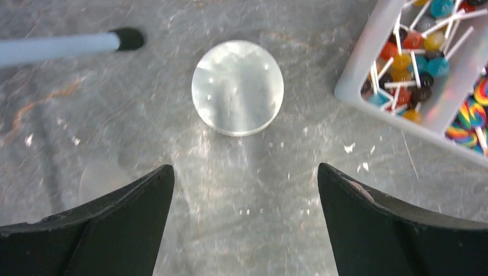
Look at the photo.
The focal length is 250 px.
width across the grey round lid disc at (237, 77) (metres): 0.081
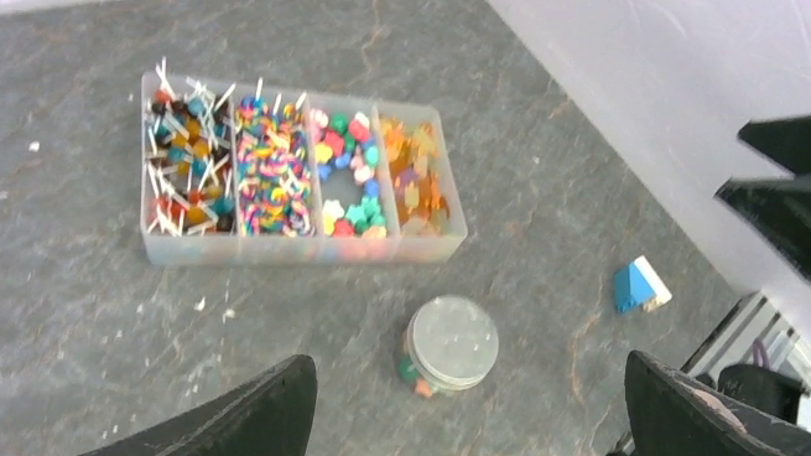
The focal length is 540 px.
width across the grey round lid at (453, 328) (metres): 0.083
